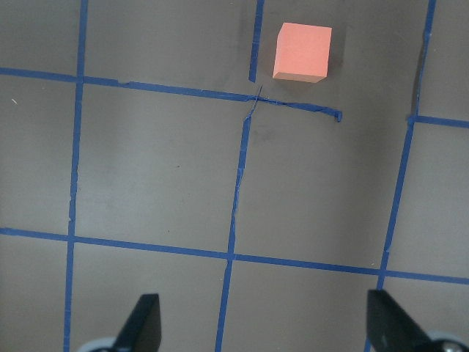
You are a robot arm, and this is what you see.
the orange block sideways correction (mm) = right: 68
fingertip plane to the orange block (mm) = 284
up-down alignment to the orange block, tool frame (mm) = up: 179
